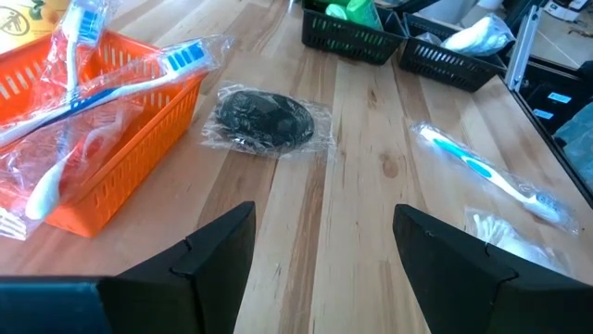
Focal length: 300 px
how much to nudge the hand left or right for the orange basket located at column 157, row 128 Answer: 10.4cm left
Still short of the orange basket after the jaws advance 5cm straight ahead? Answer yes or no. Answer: yes
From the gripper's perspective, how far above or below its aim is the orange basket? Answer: 1.3cm up
